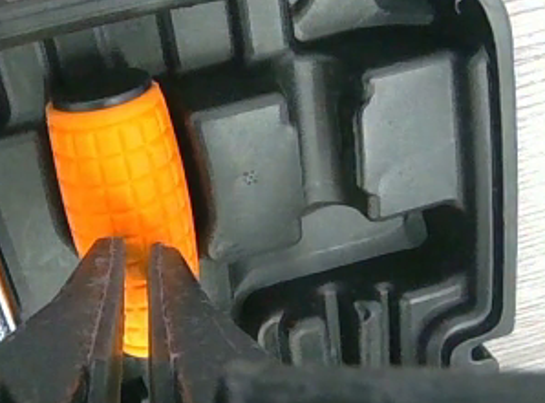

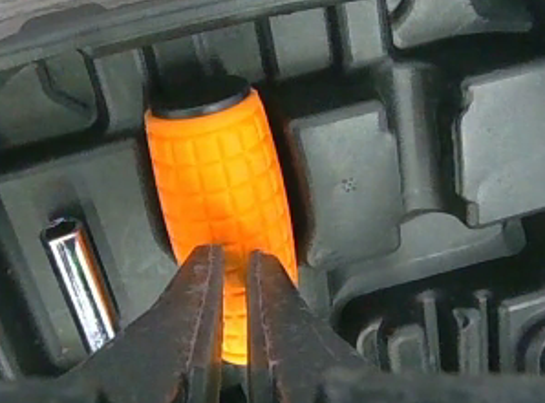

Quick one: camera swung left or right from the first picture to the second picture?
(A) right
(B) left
(B) left
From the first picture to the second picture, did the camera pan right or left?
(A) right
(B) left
(B) left
